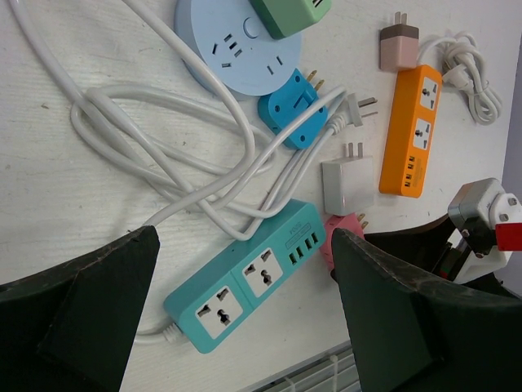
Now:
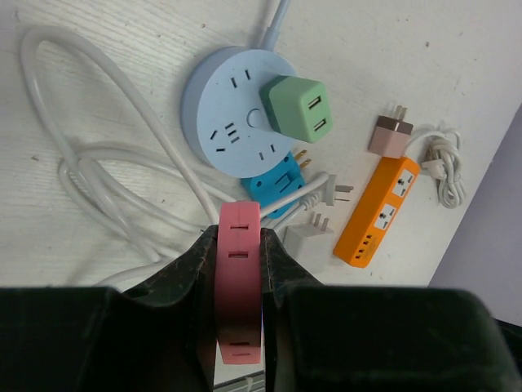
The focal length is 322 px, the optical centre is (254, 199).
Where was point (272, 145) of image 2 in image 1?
[277, 57]
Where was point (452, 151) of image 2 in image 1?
[470, 50]
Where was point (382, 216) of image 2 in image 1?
[418, 133]
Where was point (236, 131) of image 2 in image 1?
[236, 43]
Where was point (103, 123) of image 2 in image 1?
[104, 62]
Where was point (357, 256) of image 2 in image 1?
[407, 184]
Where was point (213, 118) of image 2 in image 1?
[209, 30]
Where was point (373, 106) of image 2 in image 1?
[371, 20]
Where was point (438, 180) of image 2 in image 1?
[465, 95]
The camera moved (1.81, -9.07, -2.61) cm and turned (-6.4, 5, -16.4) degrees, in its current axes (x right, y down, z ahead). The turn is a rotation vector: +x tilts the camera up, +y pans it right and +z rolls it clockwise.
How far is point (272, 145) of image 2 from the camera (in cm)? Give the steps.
Match in image 1: (277, 57)
Lens distortion: small
Corrected for the turn = (277, 57) rotated by (6.4, -5, 16.4) degrees = (296, 23)
Disparity in y = 23 − 145 = -122 px
Pixels from centre = 23 − 199 = -176 px
Depth = (focal length × move down − pixels from centre × move ahead) ÷ disparity = (322 × (-9.07) − (-176) × (-2.61)) ÷ (-122) = (-2920.54 − 459.36) ÷ (-122) = -3379.9 ÷ (-122) = 27.7 cm
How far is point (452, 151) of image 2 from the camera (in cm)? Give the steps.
Match in image 1: (470, 50)
Lens distortion: small
Corrected for the turn = (470, 50) rotated by (6.4, -5, 16.4) degrees = (478, 79)
Disparity in y = 79 − 151 = -72 px
Pixels from centre = 79 − 199 = -120 px
Depth = (focal length × move down − pixels from centre × move ahead) ÷ disparity = (322 × (-9.07) − (-120) × (-2.61)) ÷ (-72) = (-2920.54 − 313.2) ÷ (-72) = -3233.74 ÷ (-72) = 44.9 cm
